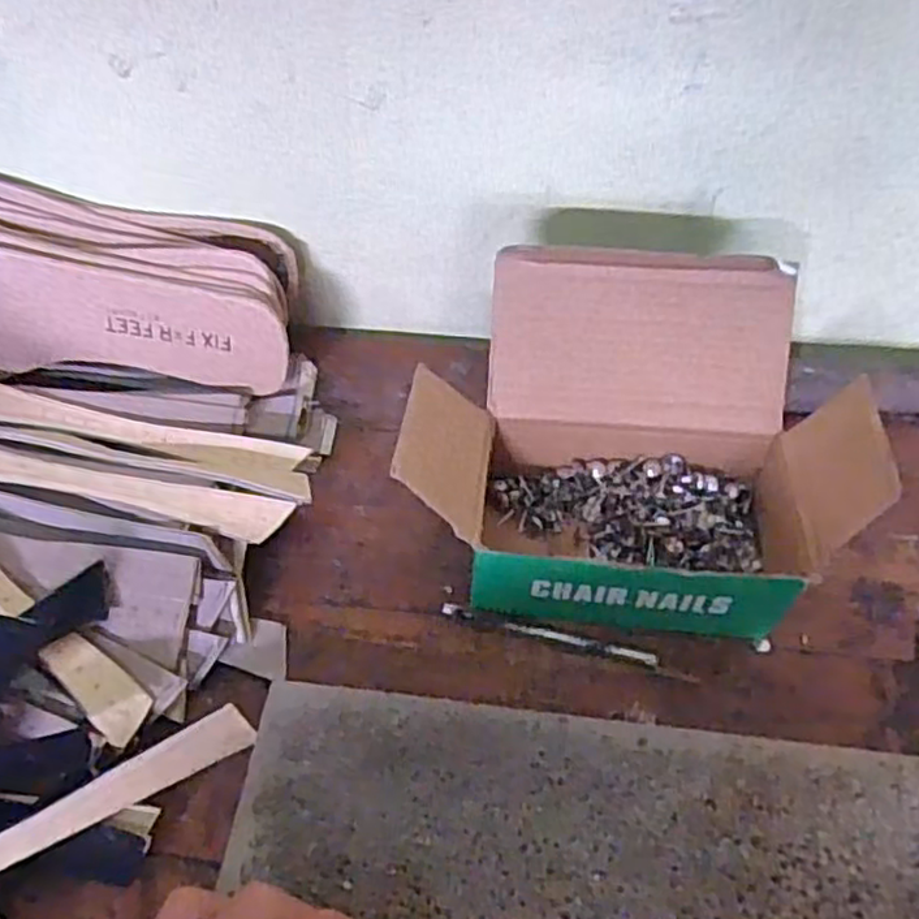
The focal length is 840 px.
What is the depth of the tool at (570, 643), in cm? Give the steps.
Edge pixels: (441, 605), (690, 674)
Real size parallel to the image plane ≈ 10.4 cm
Size in pixels = √((690 - 441)² + (674 - 605)²) = 258 px
Distance = focal length · real size / size in pixels = 840 · 10.4 / 258 = 33.9 cm
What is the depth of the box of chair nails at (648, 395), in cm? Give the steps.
Edge pixels: (390, 469), (899, 472)
Real size parallel to the image plane ≈ 20.5 cm
Size in pixels = √((899 - 390)² + (472 - 469)²) = 509 px
Distance = focal length · real size / size in pixels = 840 · 20.5 / 509 = 33.8 cm
